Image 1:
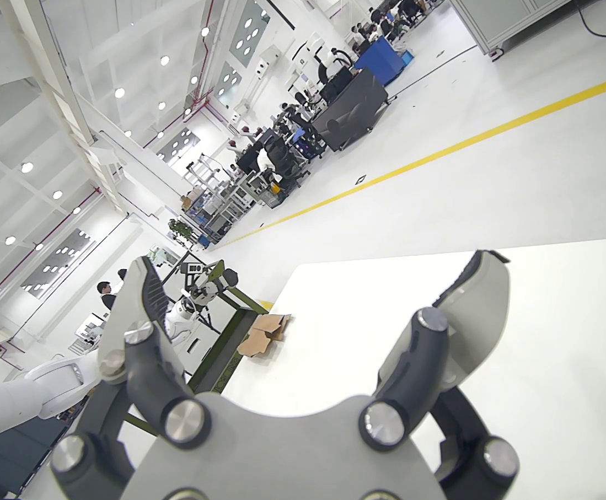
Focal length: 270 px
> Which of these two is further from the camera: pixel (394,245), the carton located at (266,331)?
pixel (394,245)
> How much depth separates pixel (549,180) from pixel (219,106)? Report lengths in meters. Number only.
4.52
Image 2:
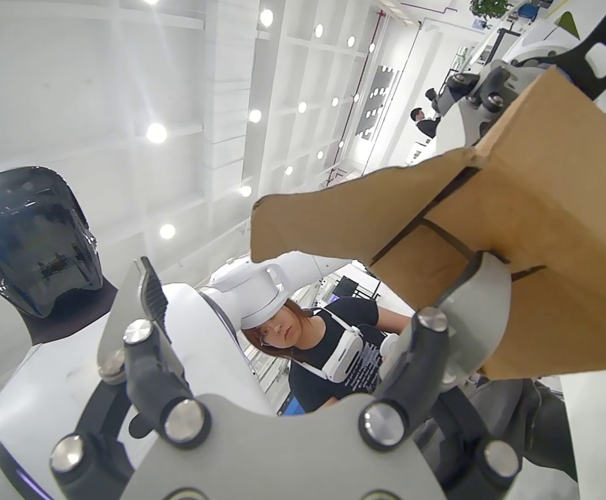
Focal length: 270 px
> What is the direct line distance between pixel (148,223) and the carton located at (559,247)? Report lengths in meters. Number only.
4.61
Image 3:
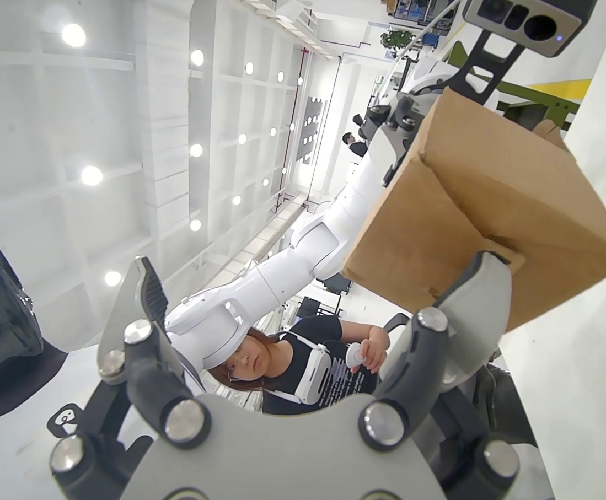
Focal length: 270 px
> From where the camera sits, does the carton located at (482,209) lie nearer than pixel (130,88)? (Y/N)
Y
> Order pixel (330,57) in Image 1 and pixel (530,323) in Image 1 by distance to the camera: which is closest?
pixel (530,323) in Image 1
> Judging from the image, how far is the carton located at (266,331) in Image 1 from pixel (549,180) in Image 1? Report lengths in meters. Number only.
1.38
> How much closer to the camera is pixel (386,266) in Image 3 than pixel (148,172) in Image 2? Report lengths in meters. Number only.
3.49
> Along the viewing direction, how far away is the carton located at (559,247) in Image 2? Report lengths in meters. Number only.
0.07
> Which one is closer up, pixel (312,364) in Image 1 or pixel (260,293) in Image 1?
pixel (312,364) in Image 1
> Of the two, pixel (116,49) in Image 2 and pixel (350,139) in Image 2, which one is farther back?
pixel (350,139) in Image 2
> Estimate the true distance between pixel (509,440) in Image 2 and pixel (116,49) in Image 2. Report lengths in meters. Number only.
4.23
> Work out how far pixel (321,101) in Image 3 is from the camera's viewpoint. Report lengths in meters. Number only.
5.38
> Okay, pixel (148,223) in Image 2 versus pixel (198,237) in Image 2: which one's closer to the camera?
pixel (148,223) in Image 2
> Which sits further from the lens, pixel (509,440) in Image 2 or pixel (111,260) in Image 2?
pixel (111,260) in Image 2
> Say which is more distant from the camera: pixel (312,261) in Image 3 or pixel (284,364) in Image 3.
pixel (284,364) in Image 3
